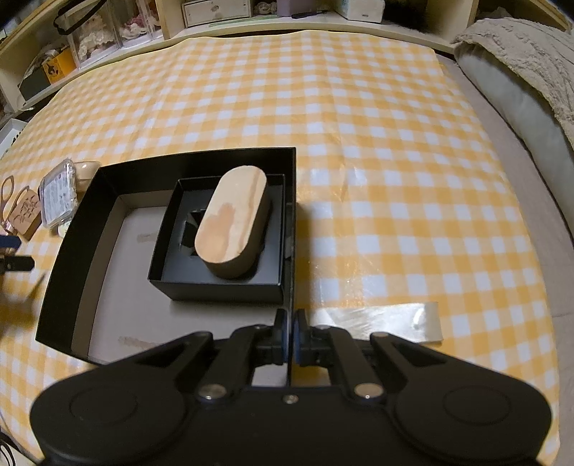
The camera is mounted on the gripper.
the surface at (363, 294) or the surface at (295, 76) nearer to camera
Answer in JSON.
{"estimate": "surface at (363, 294)"}
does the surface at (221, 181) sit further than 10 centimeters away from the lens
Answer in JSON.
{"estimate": true}
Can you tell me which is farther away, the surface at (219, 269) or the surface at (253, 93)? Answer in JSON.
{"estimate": "surface at (253, 93)"}
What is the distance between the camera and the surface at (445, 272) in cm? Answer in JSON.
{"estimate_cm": 21.7}
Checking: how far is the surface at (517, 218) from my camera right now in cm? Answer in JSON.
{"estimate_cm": 25.2}
